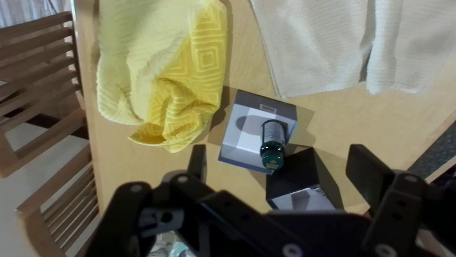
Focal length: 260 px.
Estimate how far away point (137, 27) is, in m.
0.471
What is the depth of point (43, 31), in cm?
70.2
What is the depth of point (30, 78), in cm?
69.3
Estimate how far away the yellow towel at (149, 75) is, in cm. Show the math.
Real size ≈ 23.6 cm
Endpoints: (96, 74), (224, 77)
Apparent size = √((224 - 96)² + (77 - 74)²) = 128 px
Depth = focal length × real size / apparent size = 260 × 23.6 / 128 = 47.9 cm
